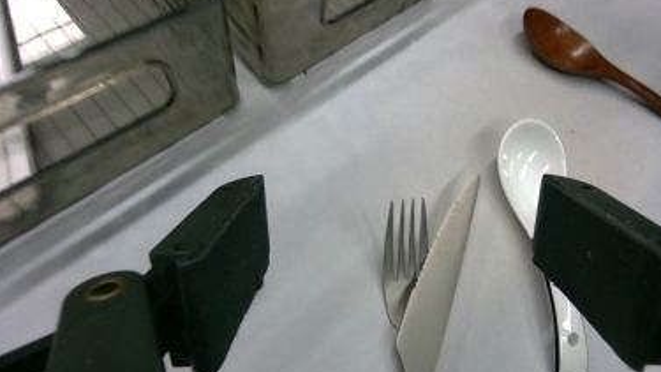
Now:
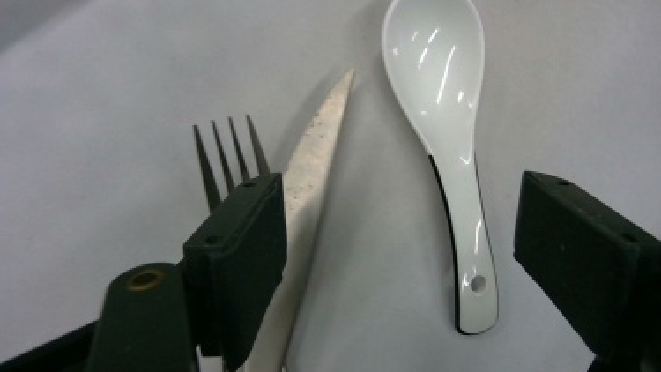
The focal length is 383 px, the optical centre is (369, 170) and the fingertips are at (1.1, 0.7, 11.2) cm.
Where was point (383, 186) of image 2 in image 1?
[496, 259]
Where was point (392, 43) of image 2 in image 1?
[504, 159]
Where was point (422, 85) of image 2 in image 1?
[524, 190]
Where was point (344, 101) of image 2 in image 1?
[473, 194]
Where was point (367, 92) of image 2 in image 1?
[483, 190]
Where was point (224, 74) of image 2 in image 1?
[388, 170]
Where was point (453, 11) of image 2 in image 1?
[545, 141]
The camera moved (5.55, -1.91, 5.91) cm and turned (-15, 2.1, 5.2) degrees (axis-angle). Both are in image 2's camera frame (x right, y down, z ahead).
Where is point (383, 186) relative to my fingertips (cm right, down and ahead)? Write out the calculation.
Match in image 1: (496, 259)
Lens distortion: small
With the camera's turn undone = (496, 259) rotated by (15, -2.1, -5.2) degrees = (481, 146)
Disparity in x = 481 − 383 = 98 px
Pixels from centre = 481 − 369 = 112 px
Depth = (focal length × move right − pixels from centre × move ahead) ÷ disparity = (383 × 5.55 − 112 × 5.91) ÷ 98 = (2125.65 − 661.92) ÷ 98 = 1463.73 ÷ 98 = 14.9 cm
Right of the camera = (x − centre x) × depth ÷ focal length = (383 − 369) × 14.9 ÷ 383 = 0.5 cm
Down from the camera = (y − centre y) × depth ÷ focal length = (186 − 170) × 14.9 ÷ 383 = 0.6 cm
Offset = (right, down, depth) − fingertips = (0.5, 0.6, 14.9) − (1.1, 0.7, 11.2) = (-0.6, -0.1, 3.7) cm
Between the fingers? no
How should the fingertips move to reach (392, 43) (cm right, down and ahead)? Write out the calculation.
Match in image 1: (504, 159)
Lens distortion: small
With the camera's turn undone = (504, 159) rotated by (15, -2.1, -5.2) degrees = (488, 44)
Disparity in x = 488 − 392 = 96 px
Pixels from centre = 488 − 369 = 119 px
Depth = (focal length × move right − pixels from centre × move ahead) ÷ disparity = (383 × 5.55 − 119 × 5.91) ÷ 96 = (2125.65 − 703.29) ÷ 96 = 1422.36 ÷ 96 = 14.8 cm
Right of the camera = (x − centre x) × depth ÷ focal length = (392 − 369) × 14.8 ÷ 383 = 0.9 cm
Down from the camera = (y − centre y) × depth ÷ focal length = (43 − 170) × 14.8 ÷ 383 = -4.9 cm
Offset = (right, down, depth) − fingertips = (0.9, -4.9, 14.8) − (1.1, 0.7, 11.2) = (-0.2, -5.6, 3.6) cm
Between the fingers? no
